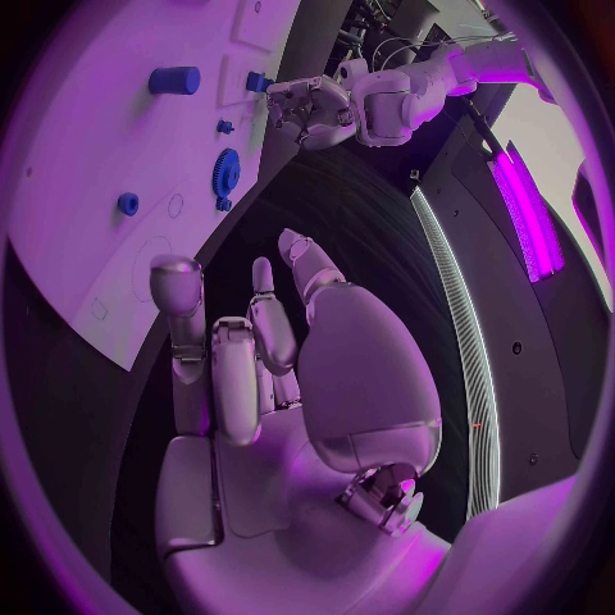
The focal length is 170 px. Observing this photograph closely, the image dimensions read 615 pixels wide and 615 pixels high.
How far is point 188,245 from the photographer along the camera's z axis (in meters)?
0.20

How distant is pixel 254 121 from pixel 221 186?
12.0cm

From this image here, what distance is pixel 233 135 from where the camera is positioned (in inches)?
7.52

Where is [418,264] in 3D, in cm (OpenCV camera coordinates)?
(116.7, -34.0, 148.5)

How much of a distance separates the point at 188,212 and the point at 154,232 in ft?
0.19

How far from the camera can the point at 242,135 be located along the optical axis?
212 millimetres

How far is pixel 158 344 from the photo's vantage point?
20.3 cm

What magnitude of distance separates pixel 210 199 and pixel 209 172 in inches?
1.47

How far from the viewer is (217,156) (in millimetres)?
181

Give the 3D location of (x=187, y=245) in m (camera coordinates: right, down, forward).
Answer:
(-0.160, -0.068, 0.201)

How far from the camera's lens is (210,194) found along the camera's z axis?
0.683 feet

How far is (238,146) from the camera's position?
0.721ft

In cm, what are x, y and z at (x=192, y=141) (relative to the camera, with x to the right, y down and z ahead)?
(-11.7, -14.0, 12.7)

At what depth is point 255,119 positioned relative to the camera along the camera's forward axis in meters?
0.22

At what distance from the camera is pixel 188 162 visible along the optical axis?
0.14m
